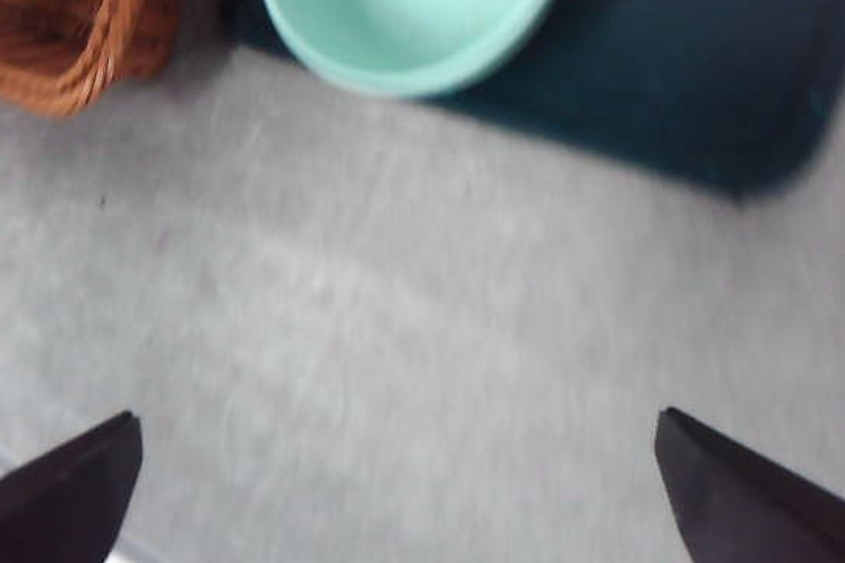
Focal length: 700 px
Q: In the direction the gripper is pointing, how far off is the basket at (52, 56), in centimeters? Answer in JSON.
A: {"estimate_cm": 24.5}
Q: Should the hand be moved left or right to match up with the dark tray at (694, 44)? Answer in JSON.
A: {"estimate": "right"}
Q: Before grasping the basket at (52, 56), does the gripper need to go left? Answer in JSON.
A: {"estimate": true}
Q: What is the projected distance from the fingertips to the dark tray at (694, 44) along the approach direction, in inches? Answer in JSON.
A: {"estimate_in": 6.8}
